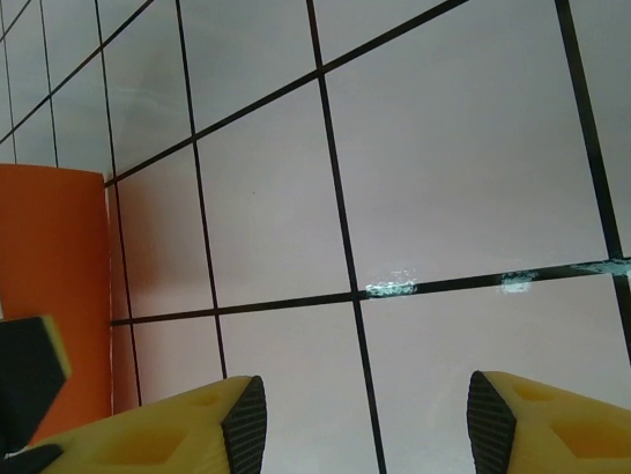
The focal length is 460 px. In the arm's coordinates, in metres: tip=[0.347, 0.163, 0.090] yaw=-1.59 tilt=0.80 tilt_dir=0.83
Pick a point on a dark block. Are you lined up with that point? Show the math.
Dark block: pixel (16, 379)
Where the gripper would land if lowered vertically: (507, 334)
Gap right in the picture ~ -0.188 m
Gap up in the picture ~ -0.027 m
Picture right, in the arm's axes = (cos(yaw), sin(yaw)) = (cos(-1.59), sin(-1.59)) = (-0.019, -1.000)
Picture up, in the arm's axes = (-sin(yaw), cos(yaw)) = (1.000, -0.019)
Move = gap right * picture right + gap up * picture up = -0.188 * (-0.019, -1.000) + (-0.027) * (1.000, -0.019) = (-0.023, 0.189) m
Target = tip + move = (0.347, 0.163) + (-0.023, 0.189) = (0.324, 0.352) m
Distance to move = sqrt((-0.023)**2 + 0.189**2) = 0.190 m
Lined up (within 0.02 m)? 0.190 >= 0.02, so no
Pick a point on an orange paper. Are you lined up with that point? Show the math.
Orange paper: pixel (44, 259)
Where the gripper would land if lowered vertically: (507, 334)
Gap right in the picture ~ -0.270 m
Gap up in the picture ~ 0.025 m
Picture right, in the arm's axes = (cos(yaw), sin(yaw)) = (cos(-1.59), sin(-1.59)) = (-0.019, -1.000)
Picture up, in the arm's axes = (-sin(yaw), cos(yaw)) = (1.000, -0.019)
Move = gap right * picture right + gap up * picture up = -0.270 * (-0.019, -1.000) + 0.025 * (1.000, -0.019) = (0.030, 0.270) m
Target = tip + move = (0.347, 0.163) + (0.030, 0.270) = (0.377, 0.433) m
Distance to move = sqrt(0.030**2 + 0.270**2) = 0.272 m
Lined up (within 0.02 m)? 0.272 >= 0.02, so no
